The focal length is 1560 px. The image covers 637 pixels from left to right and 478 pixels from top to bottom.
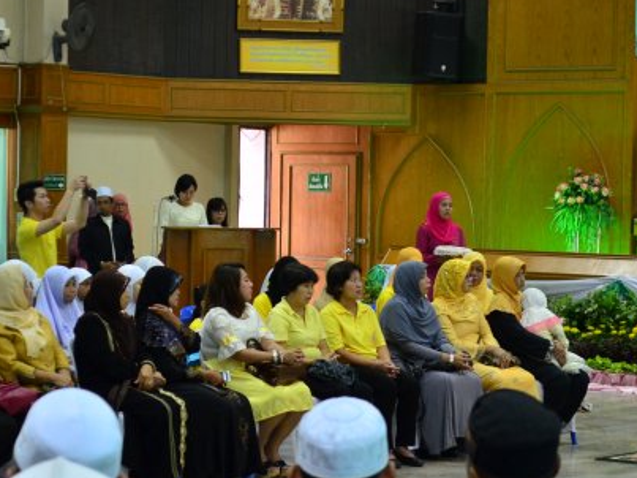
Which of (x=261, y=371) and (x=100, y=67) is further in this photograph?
(x=100, y=67)

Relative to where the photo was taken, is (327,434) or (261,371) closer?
(327,434)

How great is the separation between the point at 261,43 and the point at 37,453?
531 inches

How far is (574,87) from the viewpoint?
1585 centimetres

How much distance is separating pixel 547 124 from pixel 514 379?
700 centimetres

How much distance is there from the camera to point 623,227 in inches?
608

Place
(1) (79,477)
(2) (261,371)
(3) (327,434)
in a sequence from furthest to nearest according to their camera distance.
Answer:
1. (2) (261,371)
2. (3) (327,434)
3. (1) (79,477)

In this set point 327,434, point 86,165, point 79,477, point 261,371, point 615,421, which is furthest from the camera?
point 86,165

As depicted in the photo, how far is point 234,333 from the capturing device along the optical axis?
27.8ft

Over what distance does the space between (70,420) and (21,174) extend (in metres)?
12.2

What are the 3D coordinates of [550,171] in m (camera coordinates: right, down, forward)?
(2.35, -0.68, 15.94)

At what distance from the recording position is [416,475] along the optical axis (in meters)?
8.76

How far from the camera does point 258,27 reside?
15.9m

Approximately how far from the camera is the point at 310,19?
1598 cm

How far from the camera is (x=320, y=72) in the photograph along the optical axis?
1611 centimetres

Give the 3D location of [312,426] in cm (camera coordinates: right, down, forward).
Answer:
(-1, 36, 300)

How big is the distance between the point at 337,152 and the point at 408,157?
2.65 feet

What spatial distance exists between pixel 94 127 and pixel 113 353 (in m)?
7.62

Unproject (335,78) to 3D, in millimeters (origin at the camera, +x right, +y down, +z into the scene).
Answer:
(180, -1659, 16176)

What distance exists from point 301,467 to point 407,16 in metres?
13.6

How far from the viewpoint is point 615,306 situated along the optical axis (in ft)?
44.8

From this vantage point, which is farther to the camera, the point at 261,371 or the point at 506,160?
the point at 506,160

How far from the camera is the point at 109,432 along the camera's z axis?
2665 mm
